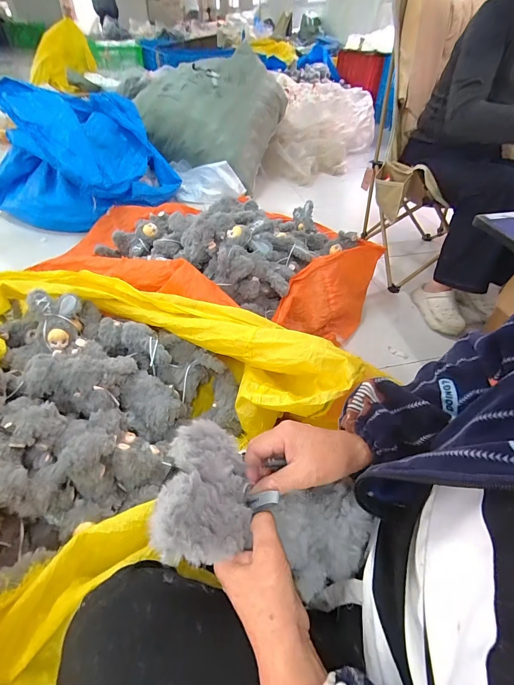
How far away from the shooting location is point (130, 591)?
26.6cm

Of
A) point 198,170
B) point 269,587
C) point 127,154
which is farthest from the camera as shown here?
point 198,170

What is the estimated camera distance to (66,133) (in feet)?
4.251

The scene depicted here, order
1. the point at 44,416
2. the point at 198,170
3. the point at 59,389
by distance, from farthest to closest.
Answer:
the point at 198,170 > the point at 59,389 > the point at 44,416

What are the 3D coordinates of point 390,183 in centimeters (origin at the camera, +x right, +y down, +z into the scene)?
(44.9, -53.5, 107.2)

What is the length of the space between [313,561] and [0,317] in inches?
42.79

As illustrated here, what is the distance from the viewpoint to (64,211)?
1427 millimetres

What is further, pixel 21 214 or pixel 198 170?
pixel 198 170

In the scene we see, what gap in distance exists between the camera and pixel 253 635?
250mm

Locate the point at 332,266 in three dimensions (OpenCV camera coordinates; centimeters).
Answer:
(24.7, -25.0, 105.5)

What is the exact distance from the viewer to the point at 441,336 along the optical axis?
1096 mm

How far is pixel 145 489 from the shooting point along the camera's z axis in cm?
68.8

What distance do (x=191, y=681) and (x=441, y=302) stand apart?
1193 mm

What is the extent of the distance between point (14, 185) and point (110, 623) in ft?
6.176

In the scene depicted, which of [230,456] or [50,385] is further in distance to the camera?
[50,385]

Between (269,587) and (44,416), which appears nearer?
(269,587)

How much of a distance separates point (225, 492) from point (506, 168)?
3.823 ft

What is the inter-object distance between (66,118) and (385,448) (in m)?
1.692

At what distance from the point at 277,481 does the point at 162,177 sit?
5.682ft

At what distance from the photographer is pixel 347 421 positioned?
0.332 m

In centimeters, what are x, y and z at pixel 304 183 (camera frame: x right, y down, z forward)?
(31.5, -104.7, 209.9)

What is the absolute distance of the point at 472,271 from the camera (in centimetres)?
101.4

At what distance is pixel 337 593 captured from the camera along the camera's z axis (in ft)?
1.059
